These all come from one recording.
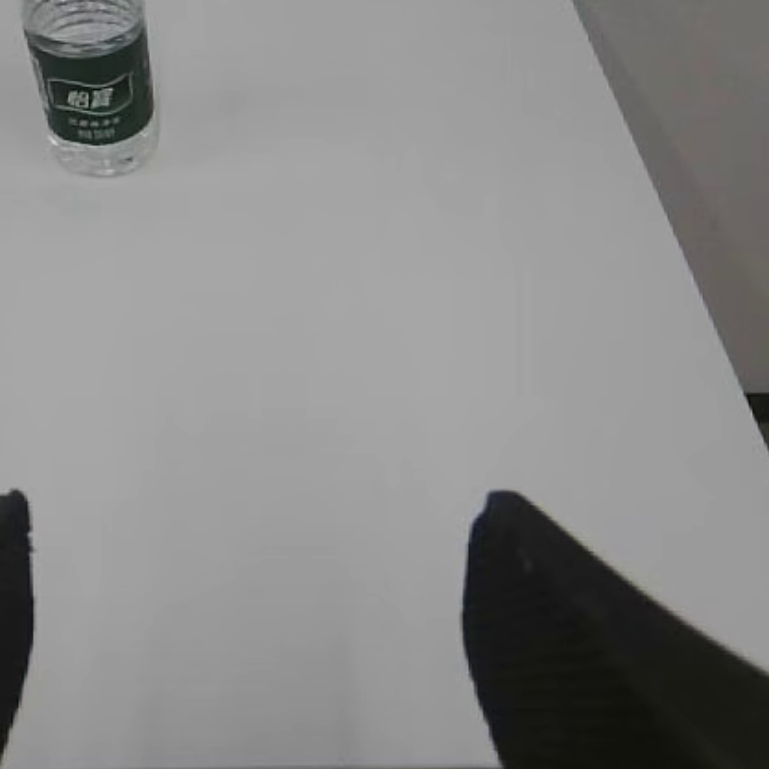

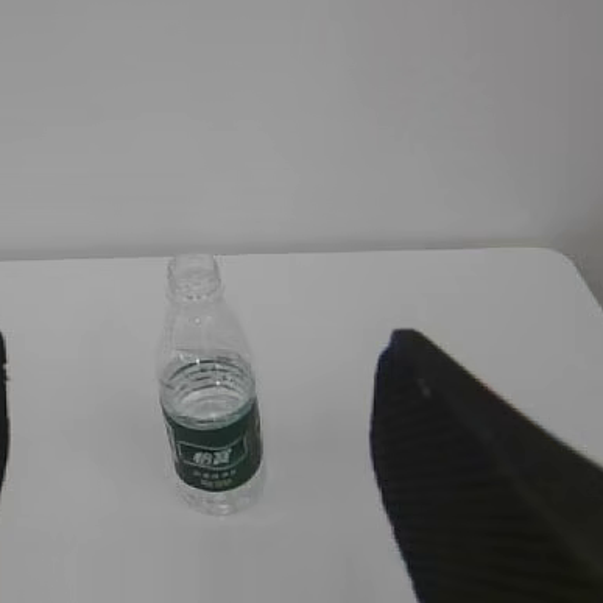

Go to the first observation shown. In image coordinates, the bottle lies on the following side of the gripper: left.
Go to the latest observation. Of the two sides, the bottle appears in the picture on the left.
